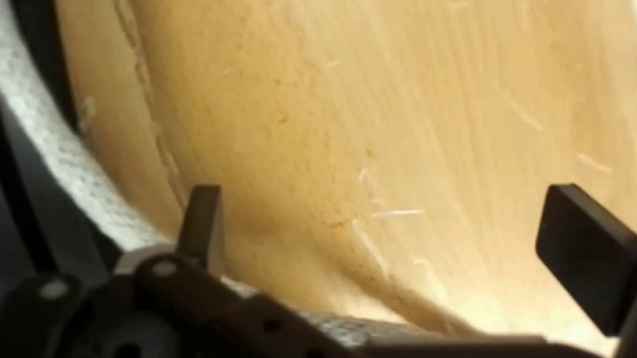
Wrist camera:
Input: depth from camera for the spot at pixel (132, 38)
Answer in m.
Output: 0.259 m
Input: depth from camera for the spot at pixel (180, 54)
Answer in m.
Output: 0.306 m
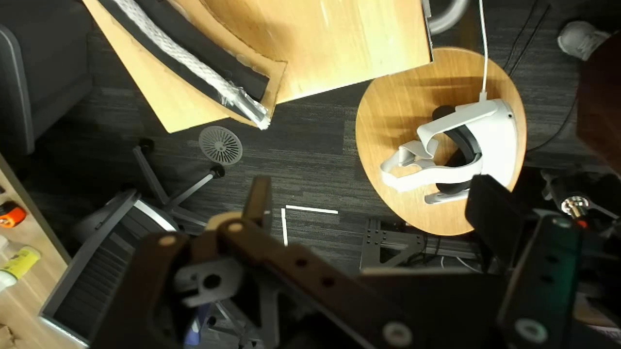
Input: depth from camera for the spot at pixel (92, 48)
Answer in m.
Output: 1.577 m
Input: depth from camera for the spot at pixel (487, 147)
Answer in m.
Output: 0.572 m
